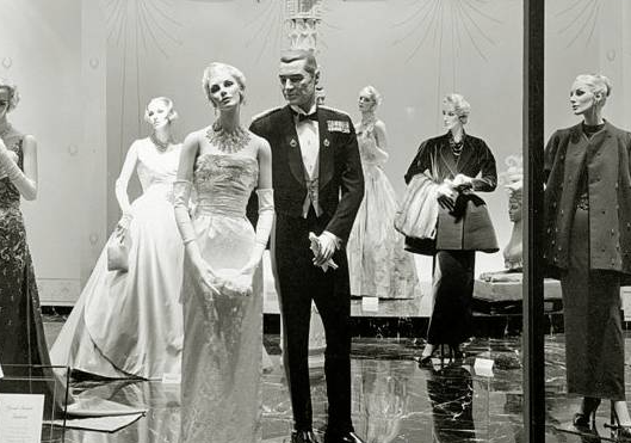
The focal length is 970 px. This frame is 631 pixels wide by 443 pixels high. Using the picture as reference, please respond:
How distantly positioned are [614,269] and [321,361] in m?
4.45

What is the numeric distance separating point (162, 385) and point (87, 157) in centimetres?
273

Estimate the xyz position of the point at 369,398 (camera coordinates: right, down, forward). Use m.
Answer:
(0.27, 0.90, 5.02)

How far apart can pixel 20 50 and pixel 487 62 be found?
3.61 meters

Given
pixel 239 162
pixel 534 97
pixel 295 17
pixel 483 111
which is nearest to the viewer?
pixel 534 97

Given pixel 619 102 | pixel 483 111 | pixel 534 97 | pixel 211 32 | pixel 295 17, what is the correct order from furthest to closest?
1. pixel 211 32
2. pixel 483 111
3. pixel 295 17
4. pixel 619 102
5. pixel 534 97

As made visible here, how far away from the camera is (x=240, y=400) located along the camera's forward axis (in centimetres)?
361

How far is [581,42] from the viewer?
981 mm

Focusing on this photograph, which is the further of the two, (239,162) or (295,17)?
(295,17)

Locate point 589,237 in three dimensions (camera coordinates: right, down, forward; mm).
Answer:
(302, 17, 1081)

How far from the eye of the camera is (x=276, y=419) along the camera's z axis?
4.59 m

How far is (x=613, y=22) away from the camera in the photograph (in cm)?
124

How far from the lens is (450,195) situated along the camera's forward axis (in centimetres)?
563

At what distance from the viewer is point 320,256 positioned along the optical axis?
12.3 ft

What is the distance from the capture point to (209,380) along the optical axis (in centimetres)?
358

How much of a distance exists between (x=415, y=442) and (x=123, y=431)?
1290mm

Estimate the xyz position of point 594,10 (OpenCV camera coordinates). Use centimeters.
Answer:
(36, -27, 125)

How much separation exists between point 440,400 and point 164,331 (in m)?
1.59

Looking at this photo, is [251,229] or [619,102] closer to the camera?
[619,102]

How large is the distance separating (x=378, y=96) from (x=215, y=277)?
2993 millimetres

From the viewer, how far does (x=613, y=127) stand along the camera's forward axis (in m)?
1.26

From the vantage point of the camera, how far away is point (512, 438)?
3232 millimetres

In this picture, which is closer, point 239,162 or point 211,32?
point 239,162
